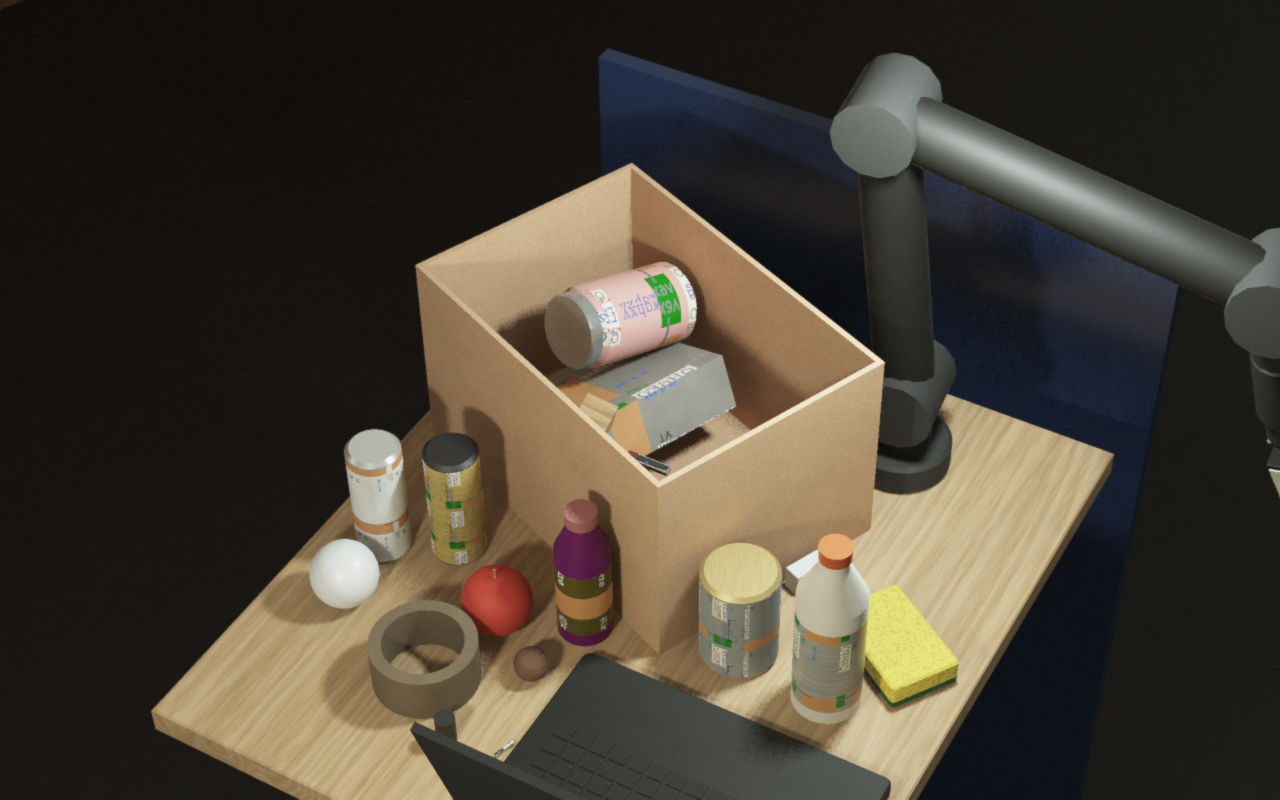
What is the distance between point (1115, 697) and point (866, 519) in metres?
1.14

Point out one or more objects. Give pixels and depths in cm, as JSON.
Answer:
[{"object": "can", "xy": [454, 498], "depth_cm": 211.4}, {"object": "ball", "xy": [344, 573], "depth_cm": 209.9}]

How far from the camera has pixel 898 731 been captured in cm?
202.8

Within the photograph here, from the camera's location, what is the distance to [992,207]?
7.502 ft

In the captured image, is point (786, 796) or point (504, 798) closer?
point (504, 798)

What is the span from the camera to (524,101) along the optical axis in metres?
4.26

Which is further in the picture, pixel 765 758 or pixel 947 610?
pixel 947 610

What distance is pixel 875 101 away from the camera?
6.430 ft

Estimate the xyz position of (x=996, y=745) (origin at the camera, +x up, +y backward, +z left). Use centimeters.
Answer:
(-42.8, -281.0, -44.2)

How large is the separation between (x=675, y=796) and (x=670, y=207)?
0.60 meters

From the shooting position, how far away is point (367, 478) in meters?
2.10

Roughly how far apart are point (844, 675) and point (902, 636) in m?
0.10

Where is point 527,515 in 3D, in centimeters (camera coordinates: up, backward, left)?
(-11.3, -221.0, 11.0)

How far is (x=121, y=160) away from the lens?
4.14 m

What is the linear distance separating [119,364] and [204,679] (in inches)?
68.50

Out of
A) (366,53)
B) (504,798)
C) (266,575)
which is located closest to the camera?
(504,798)

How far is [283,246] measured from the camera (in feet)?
12.96

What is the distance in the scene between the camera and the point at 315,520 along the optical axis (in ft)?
11.37
